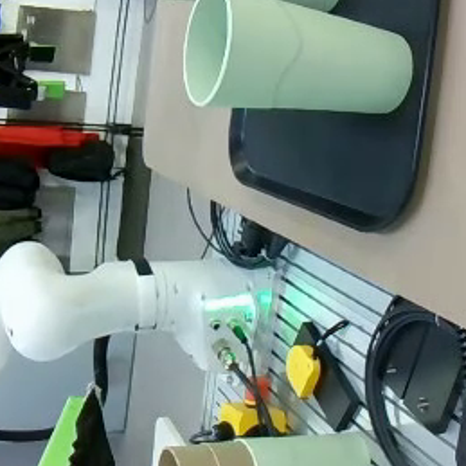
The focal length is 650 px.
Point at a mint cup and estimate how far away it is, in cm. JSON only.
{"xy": [258, 51], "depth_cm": 41.4}
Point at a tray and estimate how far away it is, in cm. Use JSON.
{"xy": [346, 168], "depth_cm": 56.6}
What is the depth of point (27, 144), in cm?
392.7
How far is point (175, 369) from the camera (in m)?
3.819
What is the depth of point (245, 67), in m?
0.415
